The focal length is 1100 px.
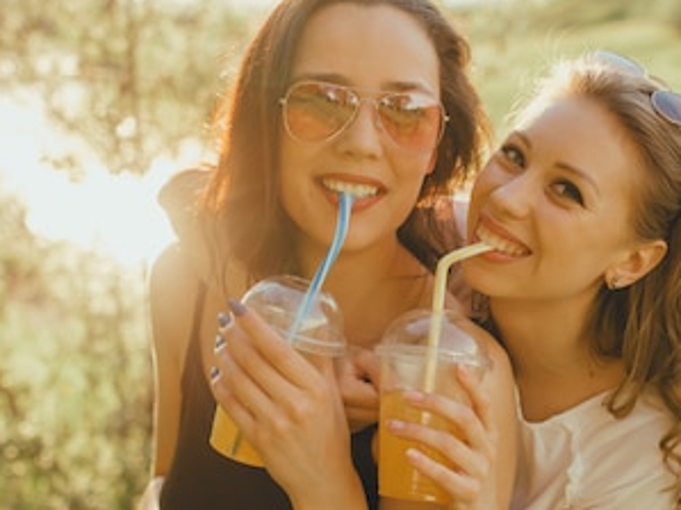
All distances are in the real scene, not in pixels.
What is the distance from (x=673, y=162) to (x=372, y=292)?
599 millimetres

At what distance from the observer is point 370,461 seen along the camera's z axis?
64.9 inches

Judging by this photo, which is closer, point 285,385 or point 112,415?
point 285,385

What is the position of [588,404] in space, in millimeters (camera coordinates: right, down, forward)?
(434, 260, 1881)

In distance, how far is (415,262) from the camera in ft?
6.69

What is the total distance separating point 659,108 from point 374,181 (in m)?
0.55

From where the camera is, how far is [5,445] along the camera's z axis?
3643mm

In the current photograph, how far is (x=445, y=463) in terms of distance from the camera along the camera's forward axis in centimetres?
144

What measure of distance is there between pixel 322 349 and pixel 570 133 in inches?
25.7

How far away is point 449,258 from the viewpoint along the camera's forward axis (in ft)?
5.47

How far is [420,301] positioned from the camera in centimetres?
195

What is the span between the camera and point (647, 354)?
6.38 ft

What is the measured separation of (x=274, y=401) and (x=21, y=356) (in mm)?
3398

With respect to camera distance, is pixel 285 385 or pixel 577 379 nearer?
pixel 285 385

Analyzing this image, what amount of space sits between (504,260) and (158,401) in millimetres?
737

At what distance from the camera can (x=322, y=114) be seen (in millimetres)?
1896

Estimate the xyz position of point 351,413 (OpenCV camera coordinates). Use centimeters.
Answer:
(2, 24, 164)

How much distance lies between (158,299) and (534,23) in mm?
2630

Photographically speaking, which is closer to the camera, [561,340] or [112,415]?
[561,340]

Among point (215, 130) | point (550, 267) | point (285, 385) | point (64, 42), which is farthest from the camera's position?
point (64, 42)

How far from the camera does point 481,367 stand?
1.58 meters

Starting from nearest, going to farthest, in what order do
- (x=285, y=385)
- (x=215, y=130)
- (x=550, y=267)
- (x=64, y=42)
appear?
(x=285, y=385), (x=550, y=267), (x=215, y=130), (x=64, y=42)

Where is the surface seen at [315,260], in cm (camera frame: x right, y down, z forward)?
(-5, 1, 210)
